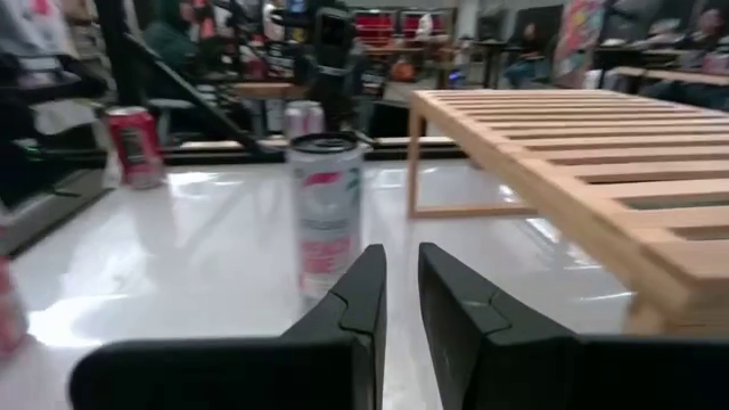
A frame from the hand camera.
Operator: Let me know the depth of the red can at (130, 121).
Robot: 58.1 cm
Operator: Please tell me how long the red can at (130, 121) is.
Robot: 13.3 cm
